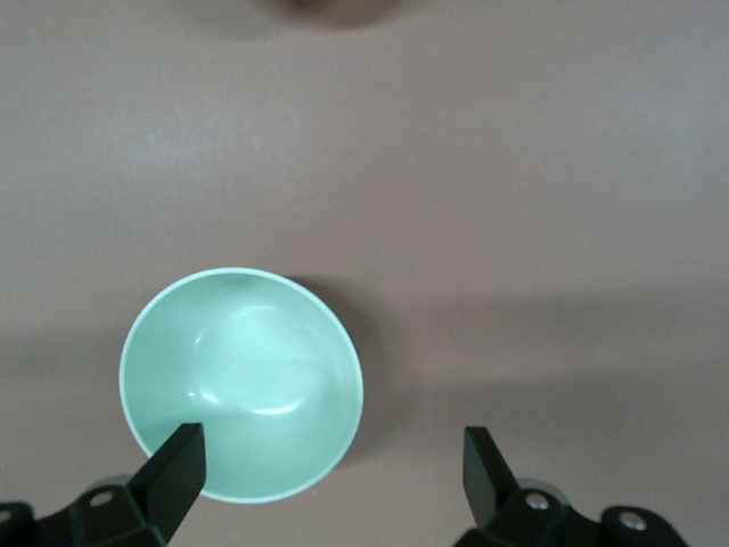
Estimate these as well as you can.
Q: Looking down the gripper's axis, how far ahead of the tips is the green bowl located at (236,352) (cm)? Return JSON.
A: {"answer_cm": 12.2}
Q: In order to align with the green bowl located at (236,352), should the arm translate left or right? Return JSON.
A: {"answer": "left"}
